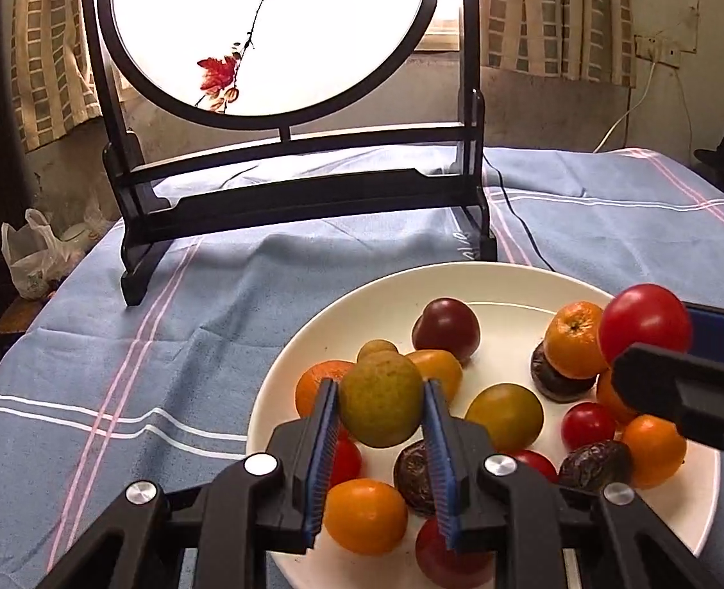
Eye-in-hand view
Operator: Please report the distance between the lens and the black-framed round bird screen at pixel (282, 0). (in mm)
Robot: Looks like 255 mm.
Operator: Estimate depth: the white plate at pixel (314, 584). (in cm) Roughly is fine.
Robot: The camera is 13 cm from the white plate at pixel (314, 584).
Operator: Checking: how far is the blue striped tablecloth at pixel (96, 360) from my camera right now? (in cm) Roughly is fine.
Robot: About 27 cm.
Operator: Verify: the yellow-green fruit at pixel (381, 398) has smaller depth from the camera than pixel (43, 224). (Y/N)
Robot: Y.
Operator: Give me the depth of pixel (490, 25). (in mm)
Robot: Somewhere near 700 mm.
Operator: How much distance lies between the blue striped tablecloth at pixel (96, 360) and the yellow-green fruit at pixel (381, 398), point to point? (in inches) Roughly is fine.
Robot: They're about 11 in apart.
